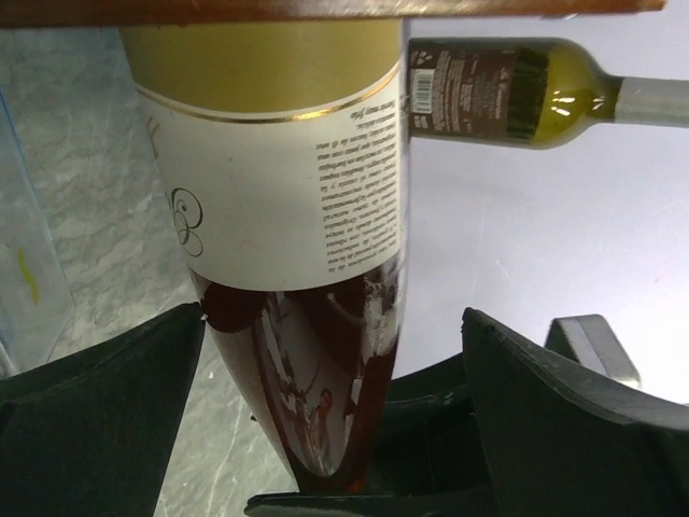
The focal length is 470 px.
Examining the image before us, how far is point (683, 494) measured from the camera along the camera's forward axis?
5.4 centimetres

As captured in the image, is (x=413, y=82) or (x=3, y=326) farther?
(x=413, y=82)

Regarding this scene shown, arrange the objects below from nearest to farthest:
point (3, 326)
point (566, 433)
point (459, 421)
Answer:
point (566, 433) → point (3, 326) → point (459, 421)

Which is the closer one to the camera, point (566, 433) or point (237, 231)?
point (566, 433)

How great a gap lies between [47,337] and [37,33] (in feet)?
0.475

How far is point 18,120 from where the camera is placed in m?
0.211

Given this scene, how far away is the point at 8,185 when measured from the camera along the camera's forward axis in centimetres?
13.9

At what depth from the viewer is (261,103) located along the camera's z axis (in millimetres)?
101

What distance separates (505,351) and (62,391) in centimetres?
8.9

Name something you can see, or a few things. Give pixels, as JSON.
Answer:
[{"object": "brown wooden lattice wine rack", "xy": [219, 8]}]

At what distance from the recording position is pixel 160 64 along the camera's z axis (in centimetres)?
10.0

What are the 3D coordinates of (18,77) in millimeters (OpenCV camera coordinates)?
(-146, -81, 208)

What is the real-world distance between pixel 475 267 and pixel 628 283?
15.9 centimetres

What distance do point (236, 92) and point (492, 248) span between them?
0.475 metres

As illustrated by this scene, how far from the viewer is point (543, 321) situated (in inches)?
20.72

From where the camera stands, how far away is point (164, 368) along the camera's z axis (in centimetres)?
11.9

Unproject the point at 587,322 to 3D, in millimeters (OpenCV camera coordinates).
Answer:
(113, 30, 213)

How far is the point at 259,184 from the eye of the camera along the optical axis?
0.111m
